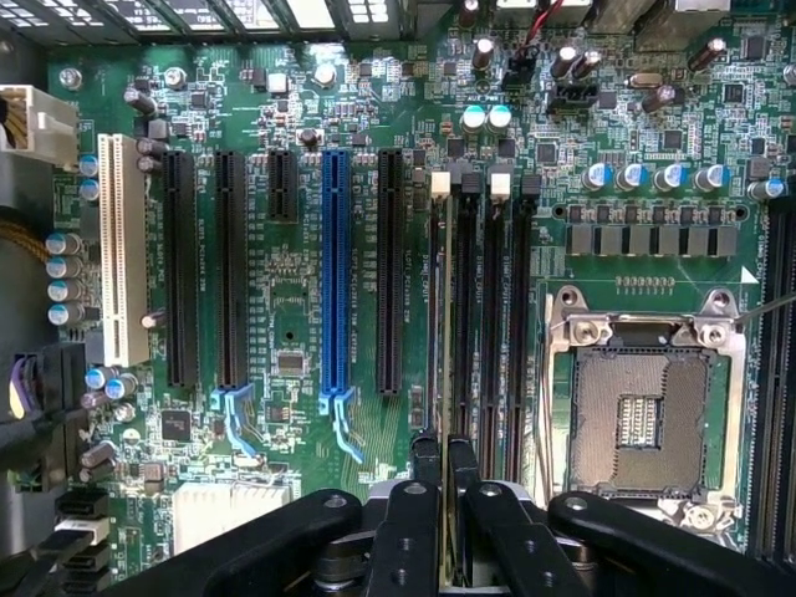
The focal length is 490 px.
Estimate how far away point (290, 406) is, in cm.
19.5
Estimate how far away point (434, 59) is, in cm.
18.2
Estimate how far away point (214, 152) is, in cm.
18.2
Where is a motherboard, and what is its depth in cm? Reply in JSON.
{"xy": [485, 233], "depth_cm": 18.2}
